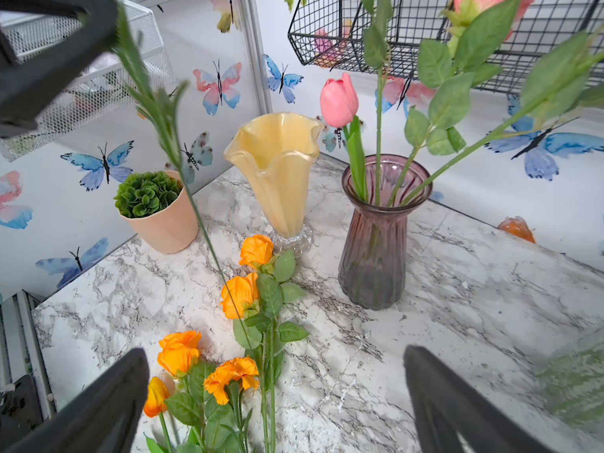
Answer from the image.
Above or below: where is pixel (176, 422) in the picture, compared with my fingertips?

In the picture, pixel (176, 422) is below the fingertips.

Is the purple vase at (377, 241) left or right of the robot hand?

Going by the photo, right.

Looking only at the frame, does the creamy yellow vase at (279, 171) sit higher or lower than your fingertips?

In the frame, the creamy yellow vase at (279, 171) appears higher than the fingertips.

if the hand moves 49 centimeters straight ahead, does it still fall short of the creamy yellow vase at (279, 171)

nope

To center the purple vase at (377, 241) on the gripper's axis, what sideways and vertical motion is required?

Move 5 inches right and 4 inches down.

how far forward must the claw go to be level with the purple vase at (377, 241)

9 inches.

